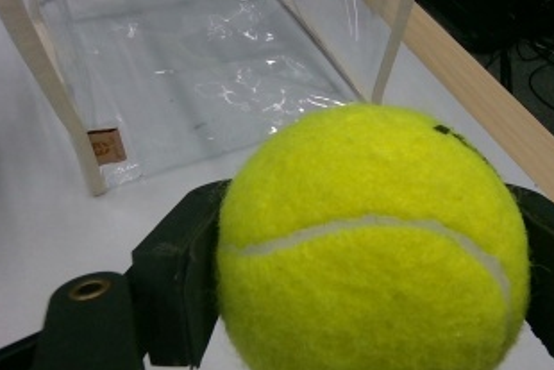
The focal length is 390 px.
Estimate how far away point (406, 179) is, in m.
0.063
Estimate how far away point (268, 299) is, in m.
0.064
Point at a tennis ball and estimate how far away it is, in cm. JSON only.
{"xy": [372, 260], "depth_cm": 6.0}
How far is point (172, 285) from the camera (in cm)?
6.7
